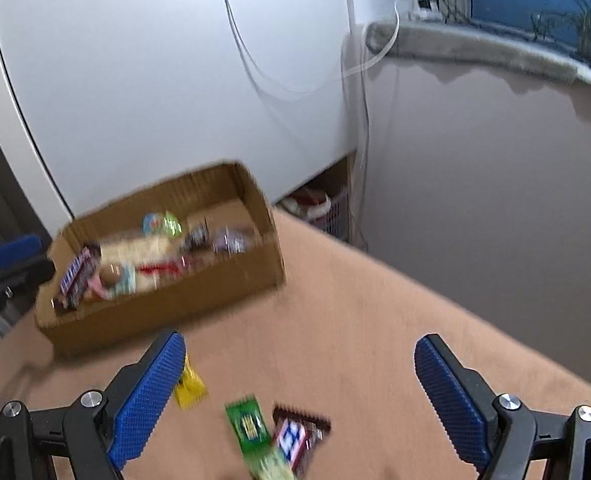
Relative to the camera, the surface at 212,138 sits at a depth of 46.7 cm.
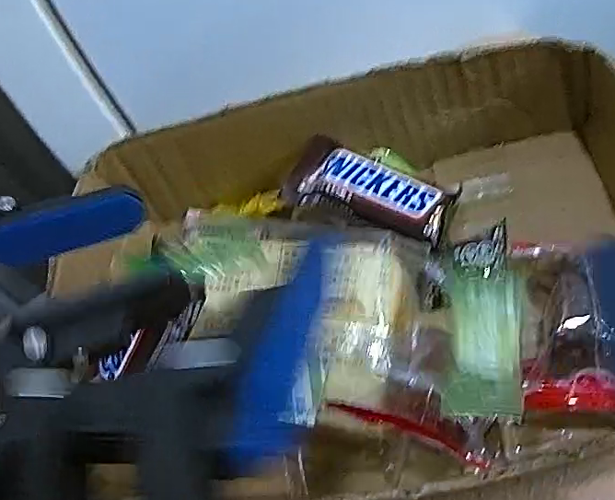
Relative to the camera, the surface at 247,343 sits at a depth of 9.6 cm.
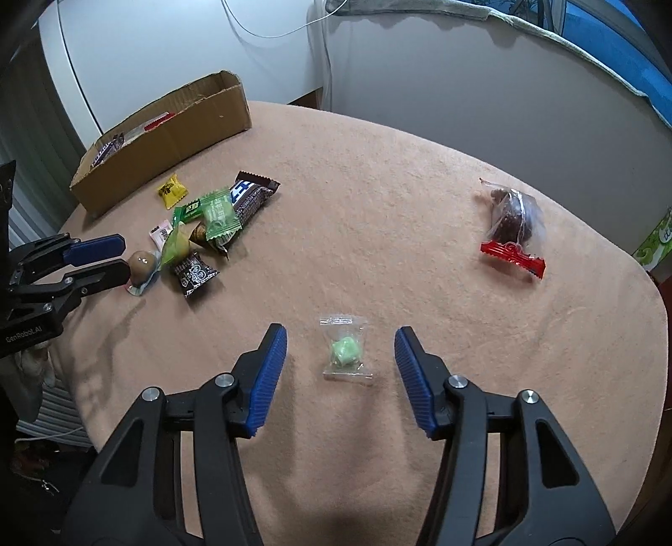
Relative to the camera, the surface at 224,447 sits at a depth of 4.7 cm.
